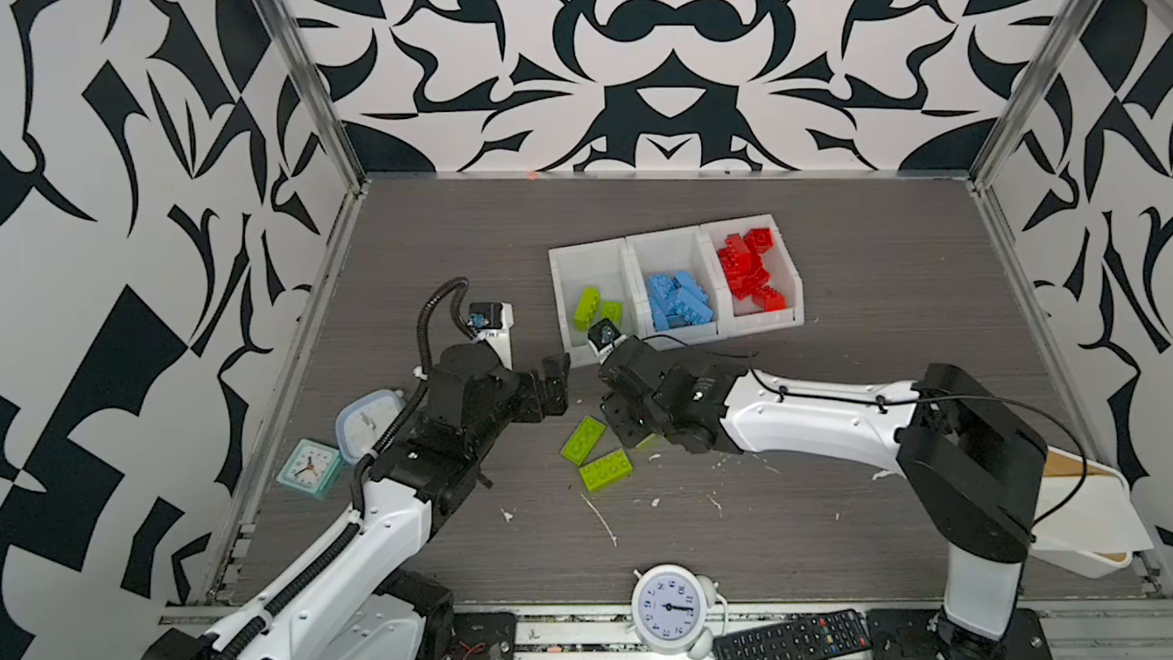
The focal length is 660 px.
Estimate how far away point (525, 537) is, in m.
0.843
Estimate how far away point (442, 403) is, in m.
0.634
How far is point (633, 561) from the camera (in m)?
0.808
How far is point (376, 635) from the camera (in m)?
0.587
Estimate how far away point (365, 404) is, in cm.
90.5
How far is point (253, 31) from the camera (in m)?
0.993
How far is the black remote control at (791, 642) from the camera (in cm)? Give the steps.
Actual size ≈ 18.1 cm
Edges: (715, 659), (867, 626)
Apparent size = √((867 - 715)² + (659 - 626)²) = 156 px
Depth = focal length · actual size / apparent size = 660 · 18.1 / 156 = 76.6 cm
